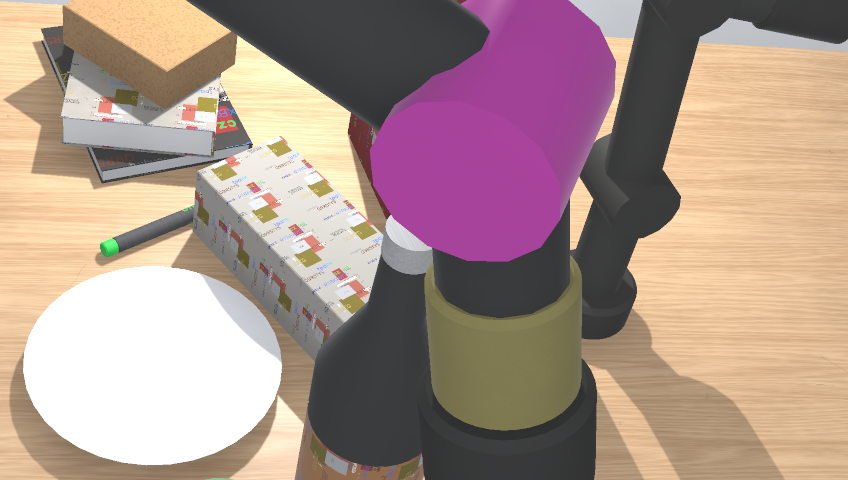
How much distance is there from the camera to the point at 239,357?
3.272 ft

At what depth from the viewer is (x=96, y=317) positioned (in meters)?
1.001

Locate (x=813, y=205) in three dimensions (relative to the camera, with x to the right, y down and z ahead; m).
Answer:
(0.343, -0.030, 1.232)

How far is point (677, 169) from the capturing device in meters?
1.236

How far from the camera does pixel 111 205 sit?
3.583 feet

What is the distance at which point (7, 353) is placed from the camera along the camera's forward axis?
97.7cm

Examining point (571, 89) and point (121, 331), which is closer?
point (571, 89)

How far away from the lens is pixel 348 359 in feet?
2.456

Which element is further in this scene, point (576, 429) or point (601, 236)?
point (601, 236)

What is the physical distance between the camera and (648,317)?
110.4 centimetres

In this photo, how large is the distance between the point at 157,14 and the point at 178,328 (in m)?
0.277

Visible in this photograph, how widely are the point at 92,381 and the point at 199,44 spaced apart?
298mm

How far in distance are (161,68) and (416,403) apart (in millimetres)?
448

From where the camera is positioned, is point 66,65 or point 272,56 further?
point 66,65

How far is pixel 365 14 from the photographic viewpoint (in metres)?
0.469

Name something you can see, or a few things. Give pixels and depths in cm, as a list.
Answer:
- box (288,239): 100.7 cm
- marker (147,232): 106.4 cm

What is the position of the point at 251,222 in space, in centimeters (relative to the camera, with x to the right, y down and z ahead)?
(-12.5, -1.3, 101.3)

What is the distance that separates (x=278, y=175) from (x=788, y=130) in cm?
51.6
